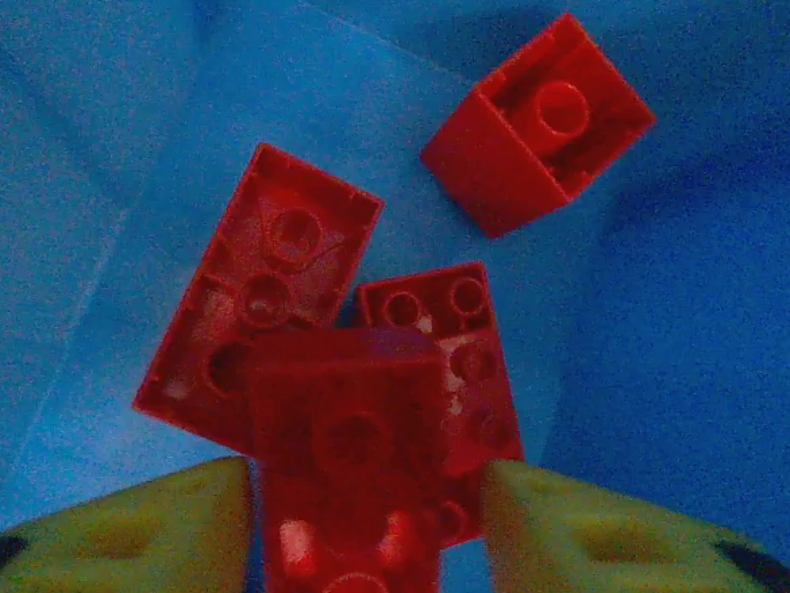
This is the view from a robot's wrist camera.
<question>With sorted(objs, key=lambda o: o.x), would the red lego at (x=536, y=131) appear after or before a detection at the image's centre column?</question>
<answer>after</answer>
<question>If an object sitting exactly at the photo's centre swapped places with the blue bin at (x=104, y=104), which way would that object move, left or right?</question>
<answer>left</answer>
